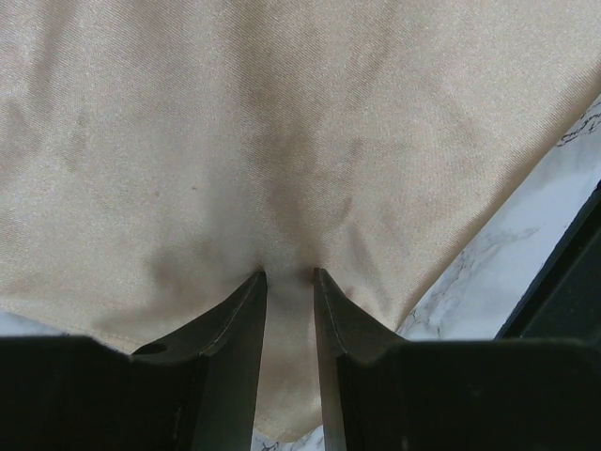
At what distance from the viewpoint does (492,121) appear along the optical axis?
138 mm

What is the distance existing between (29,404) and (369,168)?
12.5 cm

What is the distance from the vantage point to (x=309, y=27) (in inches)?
4.48

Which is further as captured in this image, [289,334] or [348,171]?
[289,334]

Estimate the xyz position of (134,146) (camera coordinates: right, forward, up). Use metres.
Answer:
(-0.056, 0.123, 0.028)

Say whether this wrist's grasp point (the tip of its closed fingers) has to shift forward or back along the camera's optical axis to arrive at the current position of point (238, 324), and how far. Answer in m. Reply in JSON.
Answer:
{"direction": "back", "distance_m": 0.054}

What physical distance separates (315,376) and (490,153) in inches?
5.15

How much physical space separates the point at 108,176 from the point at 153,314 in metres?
0.062

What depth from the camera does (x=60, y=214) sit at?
0.426ft

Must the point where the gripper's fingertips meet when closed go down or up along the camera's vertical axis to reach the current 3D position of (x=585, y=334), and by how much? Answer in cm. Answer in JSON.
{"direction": "down", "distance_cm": 4.0}

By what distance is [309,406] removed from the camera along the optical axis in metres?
0.194

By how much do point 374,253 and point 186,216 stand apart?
78mm

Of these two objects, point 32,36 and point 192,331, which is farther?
point 32,36

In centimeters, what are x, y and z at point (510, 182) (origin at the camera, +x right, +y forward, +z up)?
(8.6, 15.2, 2.0)

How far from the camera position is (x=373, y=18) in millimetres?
115

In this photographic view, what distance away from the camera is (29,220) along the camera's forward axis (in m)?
0.129

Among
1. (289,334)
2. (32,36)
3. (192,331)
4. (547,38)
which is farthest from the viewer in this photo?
(289,334)

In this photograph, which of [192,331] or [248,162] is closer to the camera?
[192,331]

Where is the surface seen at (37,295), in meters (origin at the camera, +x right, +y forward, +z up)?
(-0.105, 0.143, -0.026)

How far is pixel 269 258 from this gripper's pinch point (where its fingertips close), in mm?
10

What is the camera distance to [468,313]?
0.184m

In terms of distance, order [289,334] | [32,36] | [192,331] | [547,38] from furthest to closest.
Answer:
[289,334]
[547,38]
[32,36]
[192,331]

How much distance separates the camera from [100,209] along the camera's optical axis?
13.1 cm

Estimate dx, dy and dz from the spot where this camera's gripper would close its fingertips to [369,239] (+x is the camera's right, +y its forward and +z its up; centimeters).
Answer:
(3.4, 0.5, 1.5)

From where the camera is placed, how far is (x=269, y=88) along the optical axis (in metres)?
0.121

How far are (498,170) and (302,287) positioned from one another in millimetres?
94

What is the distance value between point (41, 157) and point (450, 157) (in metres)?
0.145
